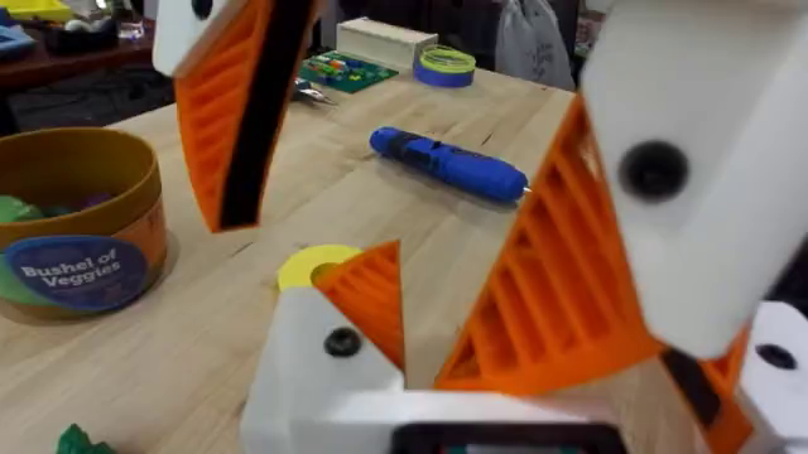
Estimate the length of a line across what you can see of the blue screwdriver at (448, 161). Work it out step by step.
Real span ~ 4.2 cm
Edge pixels: (442, 180), (453, 146)
Span in pixels = sqrt((453 - 442)**2 + (180 - 146)**2) = 36 px
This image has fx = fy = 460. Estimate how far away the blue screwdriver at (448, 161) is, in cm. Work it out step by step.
Distance from the camera = focal length * real span / span in pixels = 460 * 4.2 / 36 = 53.7 cm
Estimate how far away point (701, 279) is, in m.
0.092
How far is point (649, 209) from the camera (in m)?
0.097
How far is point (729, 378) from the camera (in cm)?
13.5
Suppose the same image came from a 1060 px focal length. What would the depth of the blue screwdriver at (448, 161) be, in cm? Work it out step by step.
Distance from the camera = focal length * real span / span in pixels = 1060 * 4.2 / 36 = 123.7 cm
